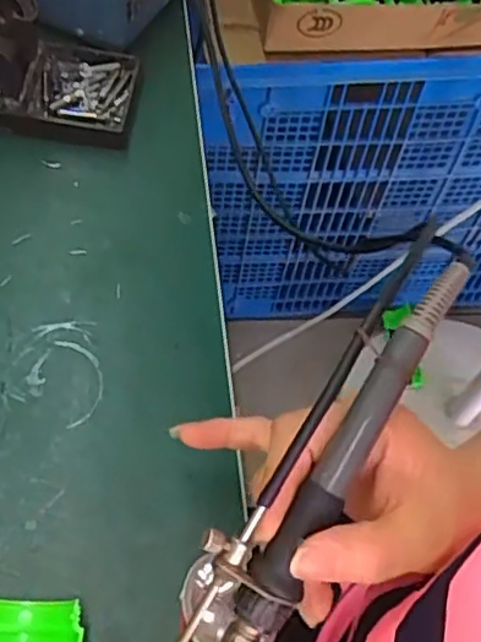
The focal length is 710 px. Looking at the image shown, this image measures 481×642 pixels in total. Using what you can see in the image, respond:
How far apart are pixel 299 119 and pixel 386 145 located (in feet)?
0.416

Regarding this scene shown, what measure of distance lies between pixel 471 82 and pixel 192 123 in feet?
1.622

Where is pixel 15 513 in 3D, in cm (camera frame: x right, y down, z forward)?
(-10.8, 9.3, 33.2)

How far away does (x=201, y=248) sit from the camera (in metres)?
0.424

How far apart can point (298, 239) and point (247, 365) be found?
46.3 centimetres

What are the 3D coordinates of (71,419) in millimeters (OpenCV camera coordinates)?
(-88, 51, 359)

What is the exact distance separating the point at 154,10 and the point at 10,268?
227 millimetres

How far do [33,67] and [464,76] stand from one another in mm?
557

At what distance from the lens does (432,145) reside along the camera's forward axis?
3.027 feet

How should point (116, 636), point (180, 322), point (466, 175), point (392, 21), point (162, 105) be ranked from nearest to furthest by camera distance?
point (116, 636) → point (180, 322) → point (162, 105) → point (392, 21) → point (466, 175)

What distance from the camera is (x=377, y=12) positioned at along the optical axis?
0.744 metres

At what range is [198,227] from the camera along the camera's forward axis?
0.430 meters

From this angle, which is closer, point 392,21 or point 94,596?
point 94,596

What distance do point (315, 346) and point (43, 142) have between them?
12.09 inches

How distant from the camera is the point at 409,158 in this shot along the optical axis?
942 millimetres

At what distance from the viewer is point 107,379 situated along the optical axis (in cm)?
37.4

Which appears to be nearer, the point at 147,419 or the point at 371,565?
the point at 371,565

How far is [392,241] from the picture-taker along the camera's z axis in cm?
109.8

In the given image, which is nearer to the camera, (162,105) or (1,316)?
(1,316)

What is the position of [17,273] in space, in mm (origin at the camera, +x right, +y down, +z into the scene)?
(-129, -27, 398)

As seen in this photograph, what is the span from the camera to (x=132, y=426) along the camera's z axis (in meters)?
0.365

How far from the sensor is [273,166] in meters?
0.919

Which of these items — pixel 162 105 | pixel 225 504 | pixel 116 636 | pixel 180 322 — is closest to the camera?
pixel 116 636
